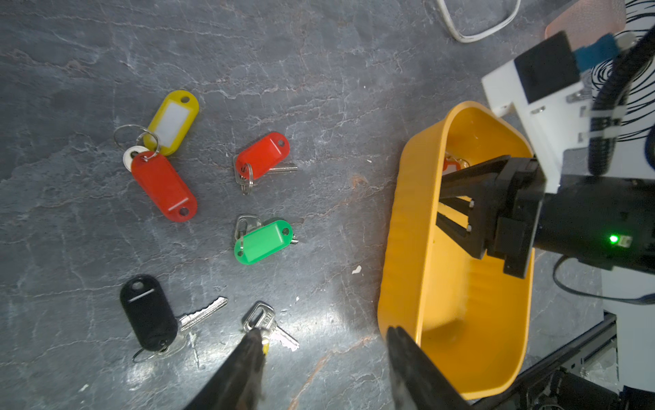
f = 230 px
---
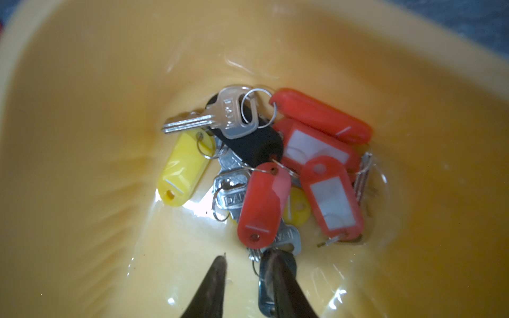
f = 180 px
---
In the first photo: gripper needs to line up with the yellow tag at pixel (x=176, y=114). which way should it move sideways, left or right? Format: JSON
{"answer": "left"}

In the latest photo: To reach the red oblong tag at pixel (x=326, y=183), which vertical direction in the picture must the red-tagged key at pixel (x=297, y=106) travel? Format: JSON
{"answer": "down"}

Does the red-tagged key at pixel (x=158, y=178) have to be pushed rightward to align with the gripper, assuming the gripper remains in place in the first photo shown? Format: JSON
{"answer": true}

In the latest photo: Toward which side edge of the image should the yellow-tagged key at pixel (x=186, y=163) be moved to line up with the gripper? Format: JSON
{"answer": "right"}

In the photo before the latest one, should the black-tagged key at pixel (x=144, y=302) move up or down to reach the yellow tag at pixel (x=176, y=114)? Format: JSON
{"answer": "up"}

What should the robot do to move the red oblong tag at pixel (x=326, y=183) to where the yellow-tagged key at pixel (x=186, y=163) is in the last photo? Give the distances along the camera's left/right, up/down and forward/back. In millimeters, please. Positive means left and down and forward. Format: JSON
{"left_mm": 75, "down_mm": -9, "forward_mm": 11}

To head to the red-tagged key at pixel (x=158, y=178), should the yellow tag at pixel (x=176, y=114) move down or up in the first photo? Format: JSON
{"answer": "down"}

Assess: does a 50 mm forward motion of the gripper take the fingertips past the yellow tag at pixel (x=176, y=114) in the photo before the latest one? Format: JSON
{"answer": false}

